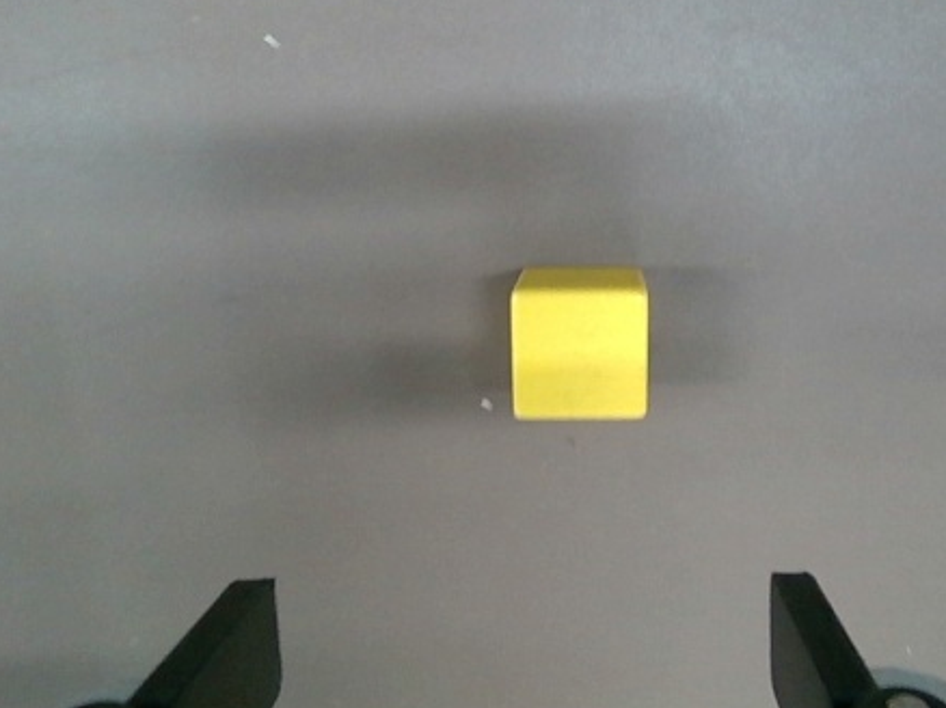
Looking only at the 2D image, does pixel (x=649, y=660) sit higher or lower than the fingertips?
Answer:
lower
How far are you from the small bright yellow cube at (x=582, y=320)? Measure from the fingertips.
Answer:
14.5 cm
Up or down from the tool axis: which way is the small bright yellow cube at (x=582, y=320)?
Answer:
up
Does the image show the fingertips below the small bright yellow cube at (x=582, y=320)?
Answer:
yes
